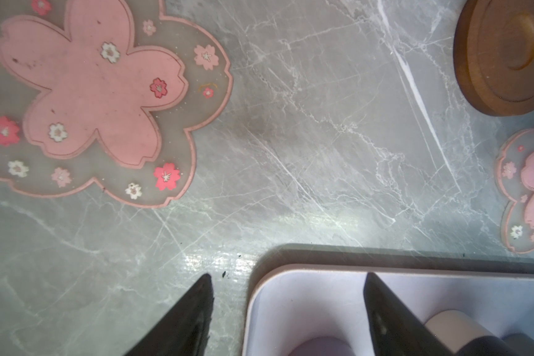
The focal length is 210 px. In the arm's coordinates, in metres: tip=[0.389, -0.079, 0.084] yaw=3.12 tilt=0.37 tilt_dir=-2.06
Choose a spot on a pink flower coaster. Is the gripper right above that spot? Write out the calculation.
Pink flower coaster: at (532, 216)
Going straight down, the gripper lands at: (271, 223)
Gap right in the picture ≈ 0.265 m
Gap up in the picture ≈ -0.010 m (as if seen from straight overhead; perspective puts the point's pixel above the landing spot)
Picture right, in the arm's axes = (cos(yaw), sin(yaw)) = (cos(3.12), sin(3.12)) = (-1.000, 0.022)
Picture up, in the arm's axes = (-sin(yaw), cos(yaw)) = (-0.022, -1.000)
Move = gap right × picture right + gap up × picture up = 0.265 × (-1.000, 0.022) + (-0.010) × (-0.022, -1.000) = (-0.265, 0.016) m
Goal = tip + move = (0.389, -0.079) + (-0.265, 0.016) = (0.124, -0.063) m
Distance to move = √((-0.265)² + 0.016²) = 0.265 m
Lined up (within 0.02 m)? 0.265 ≥ 0.02, so no
